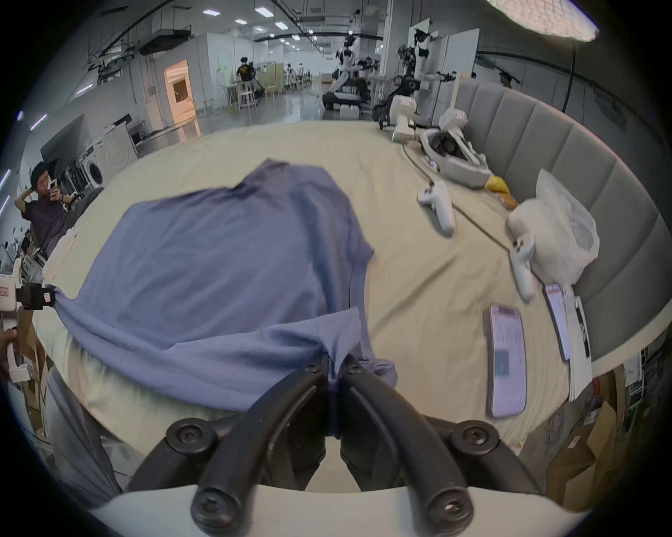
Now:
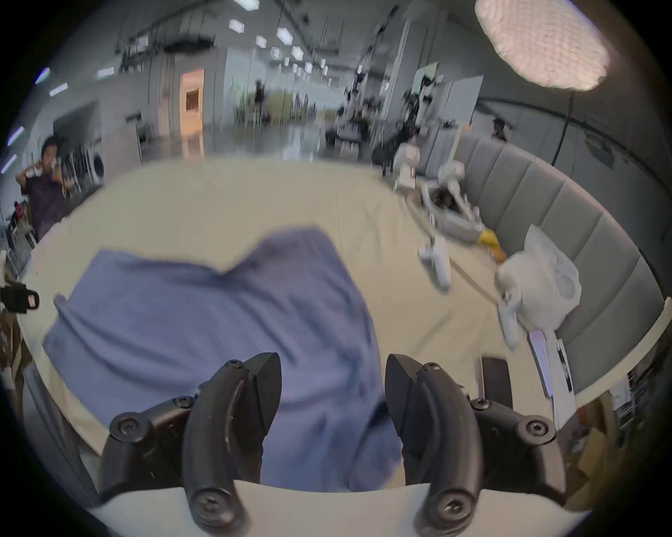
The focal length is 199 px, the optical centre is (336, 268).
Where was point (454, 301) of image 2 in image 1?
[458, 246]
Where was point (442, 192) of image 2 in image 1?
[444, 139]
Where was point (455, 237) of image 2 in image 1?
[459, 183]
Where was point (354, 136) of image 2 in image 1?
[353, 98]
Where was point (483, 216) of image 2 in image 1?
[490, 163]
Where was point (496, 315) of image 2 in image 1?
[508, 263]
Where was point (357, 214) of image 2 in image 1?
[350, 164]
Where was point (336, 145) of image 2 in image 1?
[335, 108]
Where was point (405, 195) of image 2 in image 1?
[403, 144]
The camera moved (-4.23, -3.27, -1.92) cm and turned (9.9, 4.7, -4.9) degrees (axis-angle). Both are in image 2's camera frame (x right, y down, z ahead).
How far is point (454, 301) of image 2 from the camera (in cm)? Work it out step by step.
In image 1: (458, 246)
Lens distortion: too large to triangulate
Estimated depth ≈ 35.5 cm
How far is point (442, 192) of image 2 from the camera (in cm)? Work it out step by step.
In image 1: (444, 139)
Lens distortion: too large to triangulate
Estimated depth ≈ 65.0 cm
